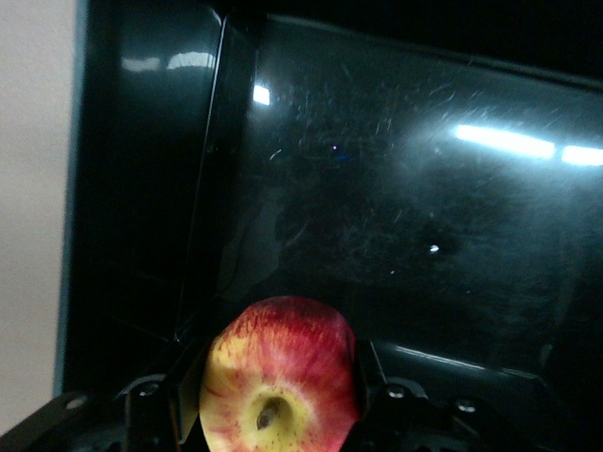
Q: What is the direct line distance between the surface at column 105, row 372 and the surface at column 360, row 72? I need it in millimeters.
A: ~208 mm.
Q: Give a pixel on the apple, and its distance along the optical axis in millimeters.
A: column 278, row 376, 129 mm
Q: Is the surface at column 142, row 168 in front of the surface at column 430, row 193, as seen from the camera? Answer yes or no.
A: Yes.
